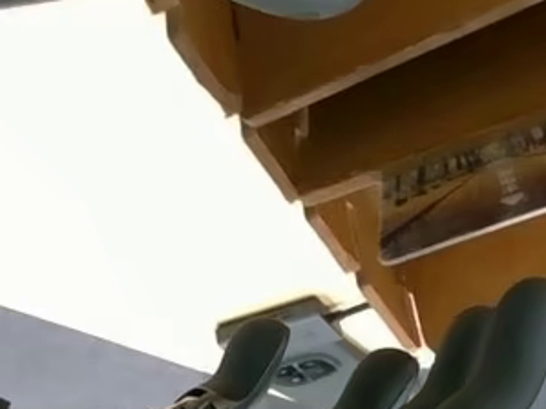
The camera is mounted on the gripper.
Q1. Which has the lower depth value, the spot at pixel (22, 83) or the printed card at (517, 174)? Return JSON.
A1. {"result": "printed card at (517, 174)"}

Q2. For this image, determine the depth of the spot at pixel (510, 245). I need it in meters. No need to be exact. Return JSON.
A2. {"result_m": 0.21}

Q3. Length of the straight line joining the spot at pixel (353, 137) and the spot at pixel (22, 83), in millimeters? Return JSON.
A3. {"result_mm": 181}

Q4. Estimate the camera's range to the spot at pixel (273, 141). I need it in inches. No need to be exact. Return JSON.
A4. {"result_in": 7}

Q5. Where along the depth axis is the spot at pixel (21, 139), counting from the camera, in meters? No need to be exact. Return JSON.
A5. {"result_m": 0.35}

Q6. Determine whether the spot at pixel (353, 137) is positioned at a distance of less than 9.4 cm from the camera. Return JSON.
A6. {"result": false}

